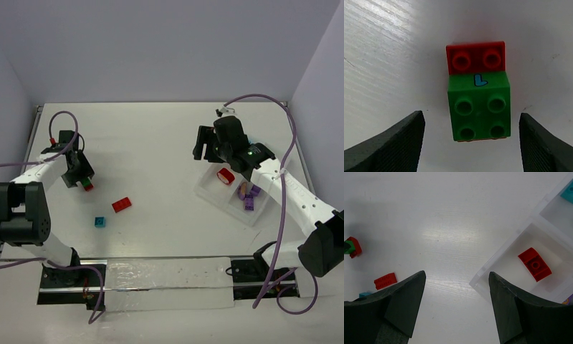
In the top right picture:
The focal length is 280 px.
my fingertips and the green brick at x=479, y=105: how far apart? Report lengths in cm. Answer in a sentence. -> The separation between the fingertips and the green brick at x=479, y=105 measures 1.3 centimeters.
